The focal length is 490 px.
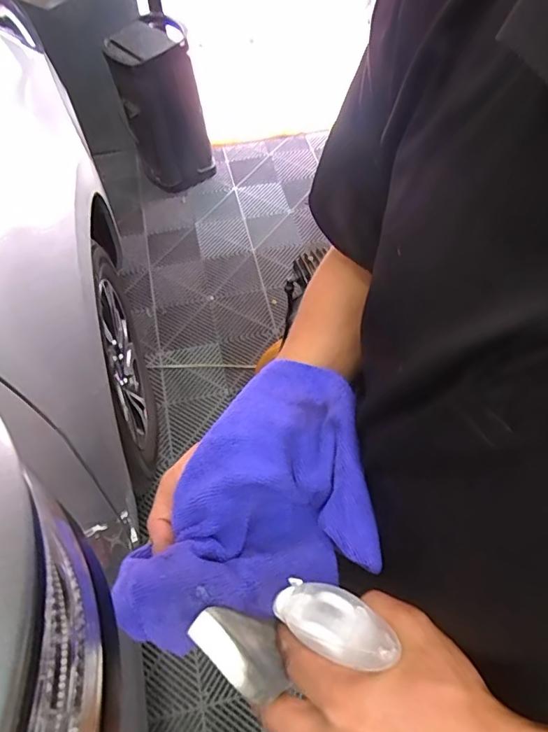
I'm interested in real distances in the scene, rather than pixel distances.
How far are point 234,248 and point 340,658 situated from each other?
63.52 inches

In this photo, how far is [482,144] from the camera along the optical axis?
0.655 feet

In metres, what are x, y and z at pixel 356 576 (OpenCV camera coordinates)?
(0.059, 0.150, 0.353)

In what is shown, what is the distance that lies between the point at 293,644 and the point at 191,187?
1840 mm

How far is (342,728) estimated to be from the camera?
0.257 m

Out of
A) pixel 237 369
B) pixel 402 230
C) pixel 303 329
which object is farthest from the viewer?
pixel 237 369

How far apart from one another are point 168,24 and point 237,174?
52.6 cm

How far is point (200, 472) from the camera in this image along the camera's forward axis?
13.72 inches

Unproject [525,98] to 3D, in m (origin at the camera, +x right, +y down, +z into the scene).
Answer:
(0.093, -0.099, 0.183)

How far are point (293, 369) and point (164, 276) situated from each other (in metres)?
1.375

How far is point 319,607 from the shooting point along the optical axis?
0.303m

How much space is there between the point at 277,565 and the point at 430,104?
0.947 feet

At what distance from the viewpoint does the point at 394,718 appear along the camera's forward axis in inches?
9.99

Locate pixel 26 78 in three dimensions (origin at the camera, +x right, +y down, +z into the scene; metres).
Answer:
(-0.797, -0.923, 1.590)

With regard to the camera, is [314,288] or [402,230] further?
[314,288]

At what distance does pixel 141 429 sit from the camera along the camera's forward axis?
4.207 feet

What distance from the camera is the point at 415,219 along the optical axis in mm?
235

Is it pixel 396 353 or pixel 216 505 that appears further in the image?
pixel 216 505

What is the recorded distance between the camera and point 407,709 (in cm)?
25.5

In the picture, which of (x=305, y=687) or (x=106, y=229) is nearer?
(x=305, y=687)

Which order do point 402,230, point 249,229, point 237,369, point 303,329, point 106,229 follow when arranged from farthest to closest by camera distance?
point 249,229, point 237,369, point 106,229, point 303,329, point 402,230

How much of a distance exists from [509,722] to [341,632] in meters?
0.093

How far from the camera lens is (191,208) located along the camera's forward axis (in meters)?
1.842
